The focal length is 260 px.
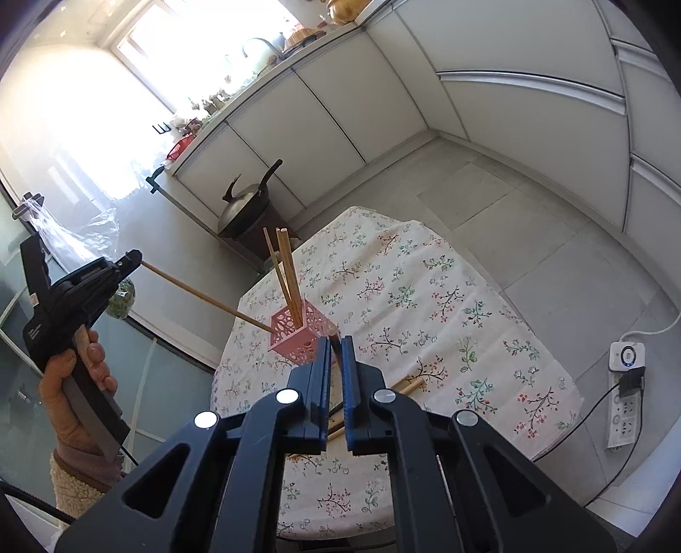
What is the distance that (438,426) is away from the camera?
0.071 meters

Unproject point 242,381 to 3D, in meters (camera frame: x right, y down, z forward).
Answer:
(-0.209, 0.224, 0.527)

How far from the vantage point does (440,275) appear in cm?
39.0

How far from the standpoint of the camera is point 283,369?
1.559ft

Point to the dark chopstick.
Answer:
[333, 340]

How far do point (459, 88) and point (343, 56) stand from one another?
23.58 inches

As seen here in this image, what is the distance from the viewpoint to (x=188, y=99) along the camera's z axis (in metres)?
1.300

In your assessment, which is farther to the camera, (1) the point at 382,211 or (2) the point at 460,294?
(1) the point at 382,211

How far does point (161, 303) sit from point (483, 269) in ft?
3.220

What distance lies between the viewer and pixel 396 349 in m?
0.360

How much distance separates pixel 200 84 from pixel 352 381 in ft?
6.773

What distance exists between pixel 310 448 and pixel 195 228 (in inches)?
49.23

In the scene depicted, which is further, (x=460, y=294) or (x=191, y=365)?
(x=191, y=365)

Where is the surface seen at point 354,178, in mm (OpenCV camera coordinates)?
(96, -545, 1321)

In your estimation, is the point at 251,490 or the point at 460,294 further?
the point at 460,294

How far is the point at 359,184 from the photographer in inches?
52.90

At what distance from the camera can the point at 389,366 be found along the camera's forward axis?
35.0 centimetres

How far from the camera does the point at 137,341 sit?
1.622 ft
